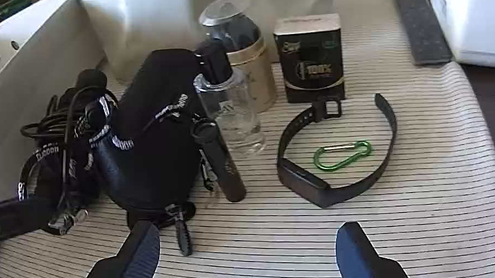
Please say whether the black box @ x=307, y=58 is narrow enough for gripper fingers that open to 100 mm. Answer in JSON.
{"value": true}
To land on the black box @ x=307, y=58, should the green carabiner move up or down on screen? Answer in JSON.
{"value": "up"}
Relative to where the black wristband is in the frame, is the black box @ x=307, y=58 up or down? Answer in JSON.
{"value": "up"}
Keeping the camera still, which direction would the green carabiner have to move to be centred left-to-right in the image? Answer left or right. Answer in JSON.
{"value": "left"}
